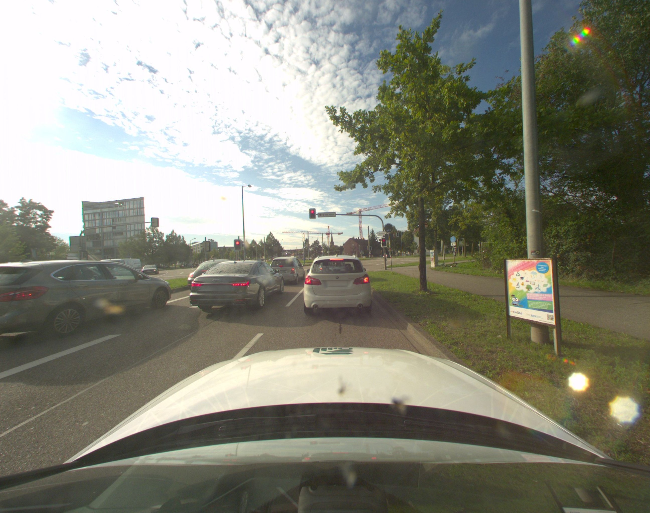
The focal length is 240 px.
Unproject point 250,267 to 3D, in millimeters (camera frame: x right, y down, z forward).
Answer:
(-2155, 345, 6631)

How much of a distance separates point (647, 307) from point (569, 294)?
1747 millimetres

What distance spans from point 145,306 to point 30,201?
70.1 metres

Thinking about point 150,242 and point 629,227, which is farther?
point 150,242

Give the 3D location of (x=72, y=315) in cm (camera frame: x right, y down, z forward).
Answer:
(-535, 125, 506)

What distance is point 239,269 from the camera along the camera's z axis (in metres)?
6.64

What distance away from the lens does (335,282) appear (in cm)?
604

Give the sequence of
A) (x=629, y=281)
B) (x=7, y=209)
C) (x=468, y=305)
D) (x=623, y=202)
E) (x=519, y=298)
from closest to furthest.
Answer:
(x=519, y=298) < (x=468, y=305) < (x=629, y=281) < (x=623, y=202) < (x=7, y=209)

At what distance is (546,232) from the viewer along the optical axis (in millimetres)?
9168

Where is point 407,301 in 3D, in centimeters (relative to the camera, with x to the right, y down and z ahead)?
(212, 125, 664)

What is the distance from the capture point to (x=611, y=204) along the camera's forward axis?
748 centimetres

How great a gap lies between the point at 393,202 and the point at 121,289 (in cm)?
950

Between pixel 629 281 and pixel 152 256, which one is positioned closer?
pixel 629 281

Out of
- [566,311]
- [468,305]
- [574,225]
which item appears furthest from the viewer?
[574,225]

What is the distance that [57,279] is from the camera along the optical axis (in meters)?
4.82

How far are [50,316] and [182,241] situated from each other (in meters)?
86.6

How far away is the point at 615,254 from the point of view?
701 cm

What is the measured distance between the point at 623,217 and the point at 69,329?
14.5 metres

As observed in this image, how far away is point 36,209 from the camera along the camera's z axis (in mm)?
49028

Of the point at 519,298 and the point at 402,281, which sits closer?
the point at 519,298

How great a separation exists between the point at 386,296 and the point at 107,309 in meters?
7.41

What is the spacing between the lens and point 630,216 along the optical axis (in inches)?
264

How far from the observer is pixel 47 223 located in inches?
1963
